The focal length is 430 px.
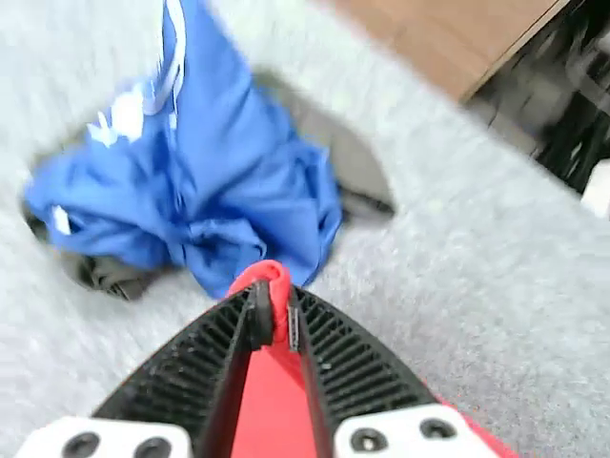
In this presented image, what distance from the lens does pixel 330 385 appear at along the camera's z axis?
0.09 meters

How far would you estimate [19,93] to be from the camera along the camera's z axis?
1.206 ft

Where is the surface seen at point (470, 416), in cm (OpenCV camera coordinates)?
(14.1, 15.3, 34.7)

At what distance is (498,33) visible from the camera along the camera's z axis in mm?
756

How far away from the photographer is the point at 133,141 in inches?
11.91

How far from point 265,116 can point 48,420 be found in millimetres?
261

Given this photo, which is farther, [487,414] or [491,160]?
[491,160]

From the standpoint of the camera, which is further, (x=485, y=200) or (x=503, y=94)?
(x=503, y=94)

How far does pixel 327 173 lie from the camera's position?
349 mm

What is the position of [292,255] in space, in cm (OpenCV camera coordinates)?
(-0.1, 2.4, 33.5)

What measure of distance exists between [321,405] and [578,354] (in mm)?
389

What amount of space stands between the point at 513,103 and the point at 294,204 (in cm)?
110.4

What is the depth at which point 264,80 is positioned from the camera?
0.39 m

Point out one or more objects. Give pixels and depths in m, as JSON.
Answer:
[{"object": "crumpled blue shirt", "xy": [210, 191], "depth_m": 0.295}, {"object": "dark olive shirt", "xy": [357, 176], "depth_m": 0.371}]

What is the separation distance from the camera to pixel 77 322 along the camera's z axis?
32.4cm

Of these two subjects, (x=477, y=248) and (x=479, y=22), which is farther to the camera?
(x=479, y=22)

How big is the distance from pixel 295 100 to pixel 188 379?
0.33 metres

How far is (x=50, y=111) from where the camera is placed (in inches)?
14.47
